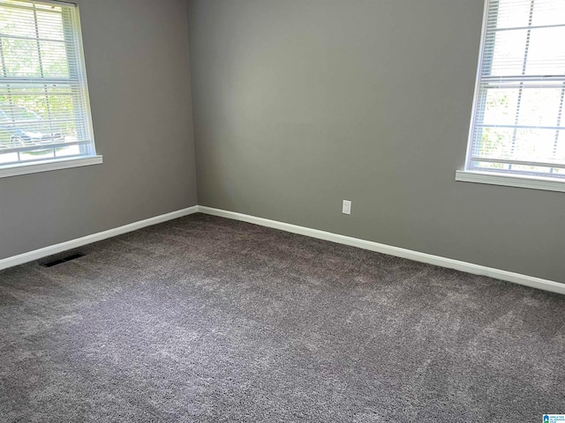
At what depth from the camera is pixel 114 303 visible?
2881 millimetres

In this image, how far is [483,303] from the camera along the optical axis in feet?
9.45

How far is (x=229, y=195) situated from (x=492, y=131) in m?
2.73

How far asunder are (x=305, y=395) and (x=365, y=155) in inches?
89.7

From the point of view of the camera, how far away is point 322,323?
263cm

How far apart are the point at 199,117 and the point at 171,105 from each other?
341 millimetres

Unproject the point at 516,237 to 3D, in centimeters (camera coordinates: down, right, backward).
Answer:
(19, 175, -314)

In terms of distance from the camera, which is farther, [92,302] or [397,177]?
[397,177]

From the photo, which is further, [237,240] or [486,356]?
[237,240]

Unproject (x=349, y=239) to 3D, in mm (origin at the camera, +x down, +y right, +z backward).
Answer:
(263, 630, -3979)

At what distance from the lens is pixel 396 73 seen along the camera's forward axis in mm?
3400

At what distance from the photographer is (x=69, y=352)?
7.61 feet

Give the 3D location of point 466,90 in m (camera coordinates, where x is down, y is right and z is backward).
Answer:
(-0.90, 1.37, -3.13)

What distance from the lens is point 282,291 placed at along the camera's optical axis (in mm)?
3057

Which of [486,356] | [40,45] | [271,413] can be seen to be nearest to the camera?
[271,413]

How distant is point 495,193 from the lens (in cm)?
316

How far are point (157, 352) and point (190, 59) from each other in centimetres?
340

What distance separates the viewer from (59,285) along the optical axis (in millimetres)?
3145

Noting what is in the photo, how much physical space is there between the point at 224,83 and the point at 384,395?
349 centimetres

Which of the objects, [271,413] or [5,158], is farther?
[5,158]

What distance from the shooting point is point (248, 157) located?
4484mm

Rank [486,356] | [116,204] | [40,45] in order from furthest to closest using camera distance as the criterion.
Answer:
[116,204] > [40,45] > [486,356]

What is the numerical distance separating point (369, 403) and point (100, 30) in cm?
371
